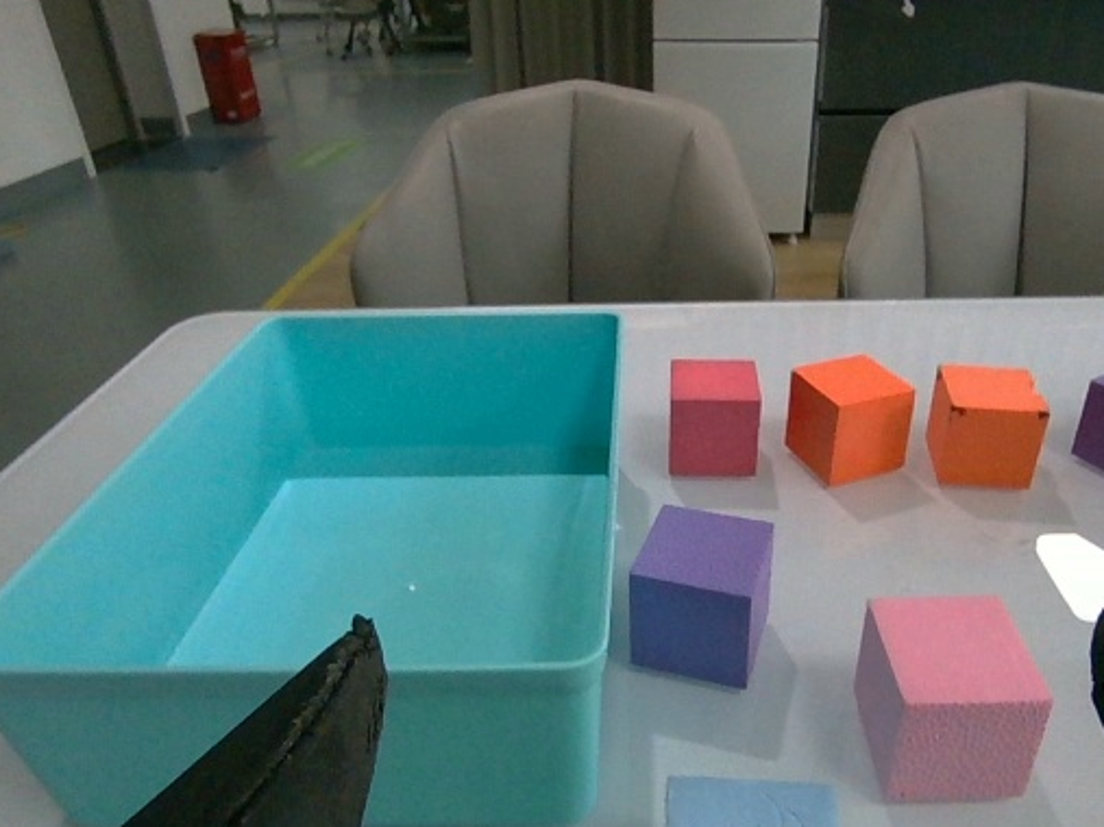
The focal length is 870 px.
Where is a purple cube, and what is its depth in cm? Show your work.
Pixel: (702, 571)
Opposite edges: (684, 673), (712, 513)
Size in pixels = √((712 − 684)² + (673 − 513)²) = 162 px
Actual size ≈ 8.0 cm
Distance = focal length × actual size / size in pixels = 870 × 8.0 / 162 = 43.0 cm
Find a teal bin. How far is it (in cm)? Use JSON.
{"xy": [406, 473], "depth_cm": 58.8}
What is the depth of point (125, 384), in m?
0.719
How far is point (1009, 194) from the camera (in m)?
1.001
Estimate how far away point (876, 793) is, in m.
0.372
